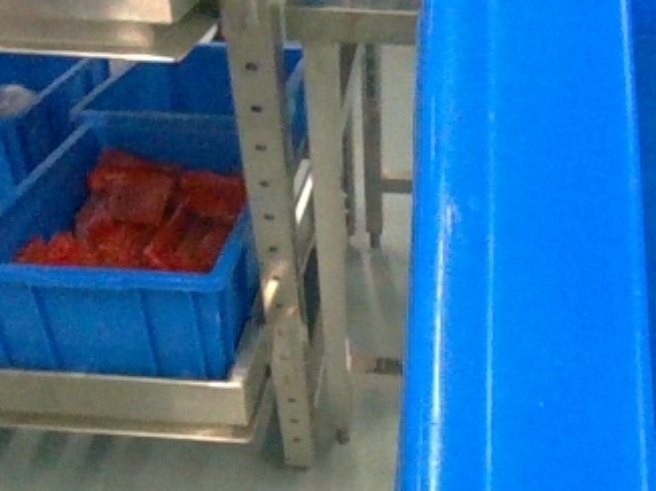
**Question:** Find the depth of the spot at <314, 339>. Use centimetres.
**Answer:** Approx. 128.1 cm

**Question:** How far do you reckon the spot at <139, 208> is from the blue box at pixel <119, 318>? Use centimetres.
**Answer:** Approx. 30.8 cm

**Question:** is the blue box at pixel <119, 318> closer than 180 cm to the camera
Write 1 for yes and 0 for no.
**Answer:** 1

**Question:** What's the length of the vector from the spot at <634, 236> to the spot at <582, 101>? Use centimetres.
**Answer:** Approx. 1.5 cm

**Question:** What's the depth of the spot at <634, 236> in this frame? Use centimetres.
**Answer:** Approx. 7.4 cm

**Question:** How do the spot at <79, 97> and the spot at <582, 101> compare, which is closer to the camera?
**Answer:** The spot at <582, 101>

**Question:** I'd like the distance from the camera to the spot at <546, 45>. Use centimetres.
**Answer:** Approx. 8.5 cm

